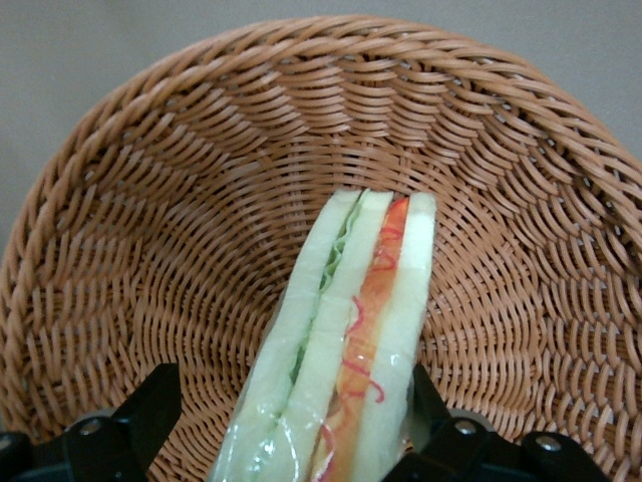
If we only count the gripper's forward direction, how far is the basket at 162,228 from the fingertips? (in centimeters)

4.6 centimeters

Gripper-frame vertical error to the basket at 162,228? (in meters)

0.055 meters up

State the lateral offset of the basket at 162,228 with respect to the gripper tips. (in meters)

0.071 meters left

